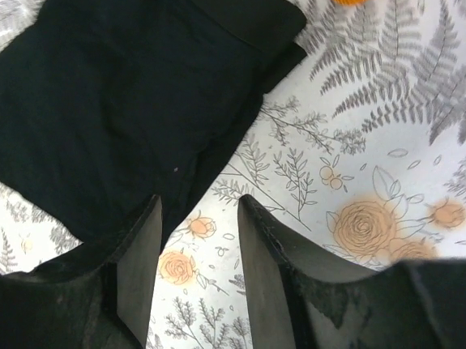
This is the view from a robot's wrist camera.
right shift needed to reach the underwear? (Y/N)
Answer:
N
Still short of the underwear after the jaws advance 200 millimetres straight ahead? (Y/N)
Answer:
N
